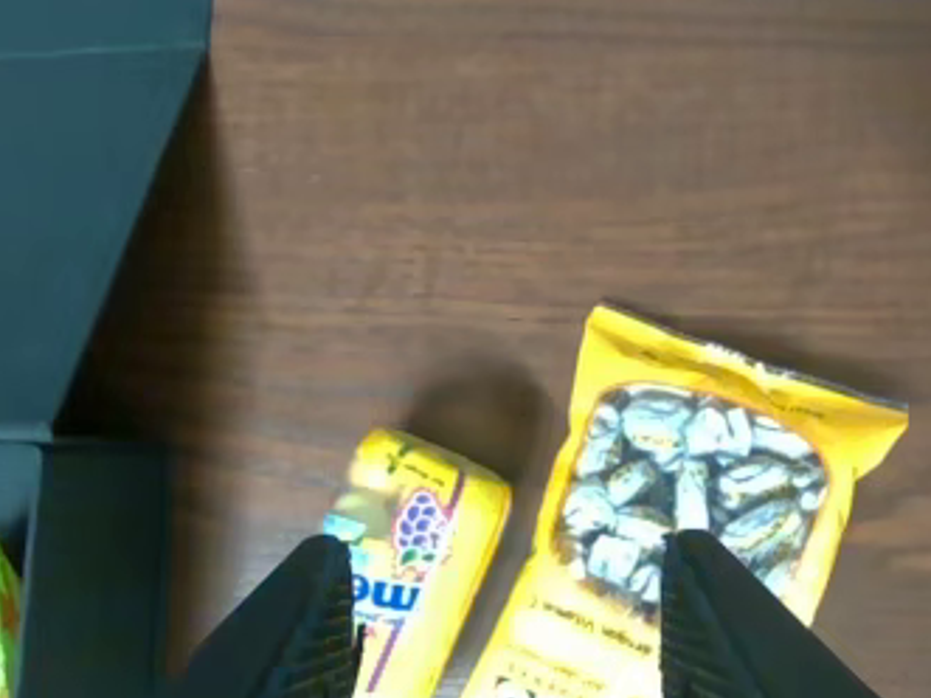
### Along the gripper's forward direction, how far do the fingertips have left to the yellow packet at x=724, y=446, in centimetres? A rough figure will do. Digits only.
18

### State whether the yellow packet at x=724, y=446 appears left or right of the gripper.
right

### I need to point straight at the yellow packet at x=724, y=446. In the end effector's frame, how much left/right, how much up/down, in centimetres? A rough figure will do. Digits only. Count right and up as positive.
(7, -11)

